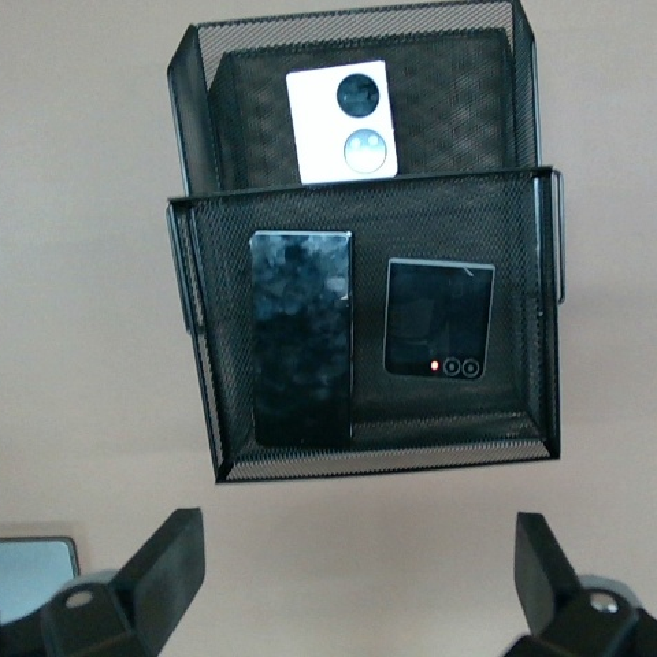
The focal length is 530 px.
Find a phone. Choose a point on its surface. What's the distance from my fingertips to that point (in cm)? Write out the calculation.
Where the fingertips would meet: pixel (364, 523), depth ~ 16.4 cm
Phone: pixel (303, 267), depth ~ 36.5 cm
Ahead = object depth - fingertip depth = 36.5 - 16.4 = 20.1 cm
Right of the fingertips ~ -5.5 cm
Down from the fingertips ~ -10.3 cm
Distance = sqrt(ahead**2 + right**2 + down**2) = sqrt(20.1**2 + (-5.5)**2 + (-10.3)**2) = 23.2 cm
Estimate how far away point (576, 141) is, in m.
0.478
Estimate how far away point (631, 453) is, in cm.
53.4
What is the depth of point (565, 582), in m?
0.115
